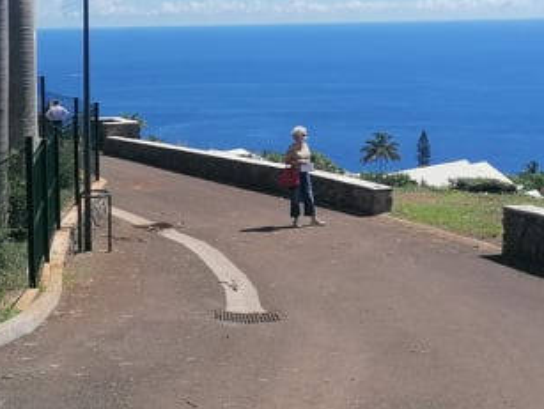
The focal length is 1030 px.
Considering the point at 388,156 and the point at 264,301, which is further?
the point at 388,156

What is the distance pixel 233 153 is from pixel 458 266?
14639mm

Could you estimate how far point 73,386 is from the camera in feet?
22.2

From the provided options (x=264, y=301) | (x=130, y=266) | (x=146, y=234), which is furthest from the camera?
(x=146, y=234)

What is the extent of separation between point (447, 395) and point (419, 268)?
6022 millimetres

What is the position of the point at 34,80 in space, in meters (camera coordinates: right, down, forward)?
(-3.79, -1.98, 16.06)

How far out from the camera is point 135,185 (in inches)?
885

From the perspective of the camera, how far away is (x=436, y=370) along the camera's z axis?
7.80 meters

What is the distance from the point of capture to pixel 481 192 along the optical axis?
2538 cm

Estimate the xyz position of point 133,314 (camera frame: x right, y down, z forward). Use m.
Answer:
(-1.28, 1.02, 9.52)

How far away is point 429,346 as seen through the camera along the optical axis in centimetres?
868

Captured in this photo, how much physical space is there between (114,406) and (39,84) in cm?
1333

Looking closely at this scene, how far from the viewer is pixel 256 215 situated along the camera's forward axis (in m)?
18.1

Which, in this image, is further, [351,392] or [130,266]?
[130,266]

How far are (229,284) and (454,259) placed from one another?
12.3 ft

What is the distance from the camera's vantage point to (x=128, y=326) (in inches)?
351

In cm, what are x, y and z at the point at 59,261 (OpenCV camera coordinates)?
(-242, 66, 1158)

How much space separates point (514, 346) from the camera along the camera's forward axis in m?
8.81

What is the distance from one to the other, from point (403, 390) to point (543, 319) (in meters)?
3.32

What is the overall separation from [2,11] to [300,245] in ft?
18.7

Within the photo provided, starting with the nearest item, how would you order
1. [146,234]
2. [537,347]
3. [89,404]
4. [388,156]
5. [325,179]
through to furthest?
1. [89,404]
2. [537,347]
3. [146,234]
4. [325,179]
5. [388,156]

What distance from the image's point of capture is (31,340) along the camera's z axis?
820 cm
